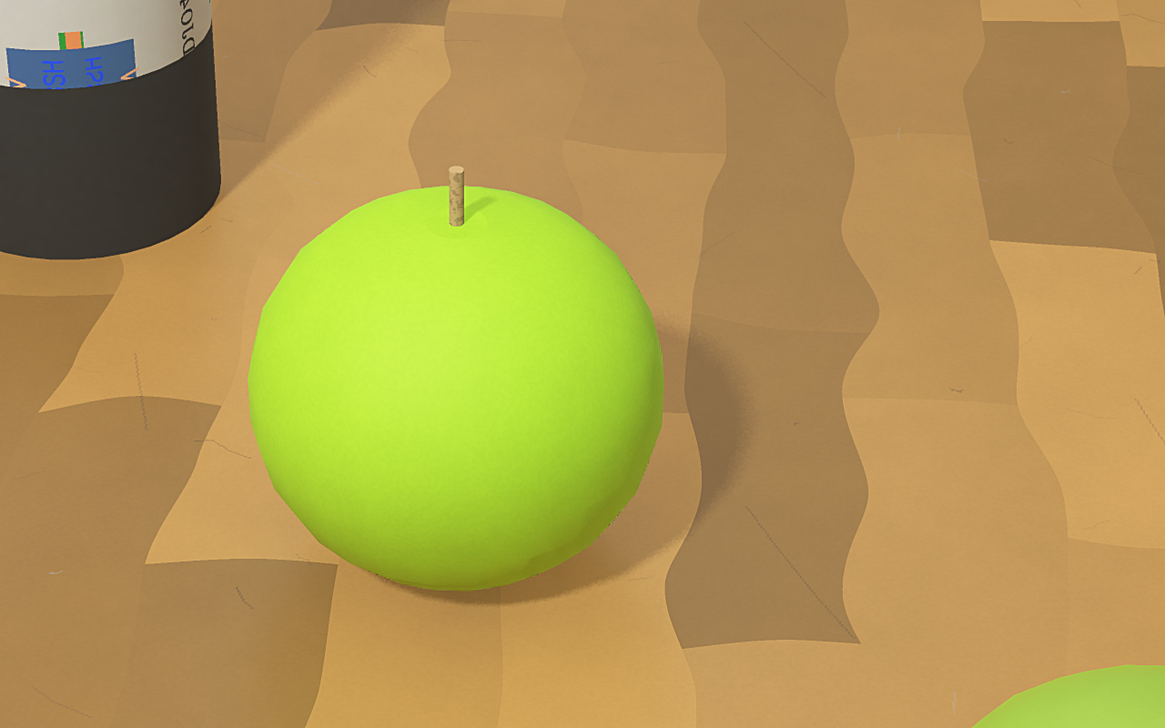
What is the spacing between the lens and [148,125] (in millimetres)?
564

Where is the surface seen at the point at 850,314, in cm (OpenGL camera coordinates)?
(5.4, 1.0, -56.3)

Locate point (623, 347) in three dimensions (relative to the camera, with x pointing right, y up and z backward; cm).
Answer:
(0.7, 0.3, -45.9)

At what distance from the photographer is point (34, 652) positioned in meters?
0.469

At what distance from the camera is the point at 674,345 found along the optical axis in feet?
1.810

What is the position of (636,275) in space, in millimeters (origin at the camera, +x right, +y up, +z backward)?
(11, 18, -573)

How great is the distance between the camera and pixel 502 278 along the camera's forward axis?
1.480 feet

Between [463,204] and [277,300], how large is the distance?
0.119ft

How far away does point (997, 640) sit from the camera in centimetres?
47.7

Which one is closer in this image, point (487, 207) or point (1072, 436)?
point (487, 207)

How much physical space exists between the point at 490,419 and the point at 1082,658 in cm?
11.2

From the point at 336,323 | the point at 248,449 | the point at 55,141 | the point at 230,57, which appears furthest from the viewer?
the point at 230,57

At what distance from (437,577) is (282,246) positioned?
13.6 centimetres

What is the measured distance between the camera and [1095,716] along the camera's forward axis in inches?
14.37

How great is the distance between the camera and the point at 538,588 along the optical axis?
486 millimetres

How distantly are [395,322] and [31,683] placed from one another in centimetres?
8.8

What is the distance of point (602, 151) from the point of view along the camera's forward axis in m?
0.616

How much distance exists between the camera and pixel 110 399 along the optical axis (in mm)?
532

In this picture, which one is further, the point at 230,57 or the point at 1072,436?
the point at 230,57

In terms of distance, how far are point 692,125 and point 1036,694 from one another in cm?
27.2

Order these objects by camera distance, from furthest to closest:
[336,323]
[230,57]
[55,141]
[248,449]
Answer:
1. [230,57]
2. [55,141]
3. [248,449]
4. [336,323]

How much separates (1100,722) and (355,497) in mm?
140
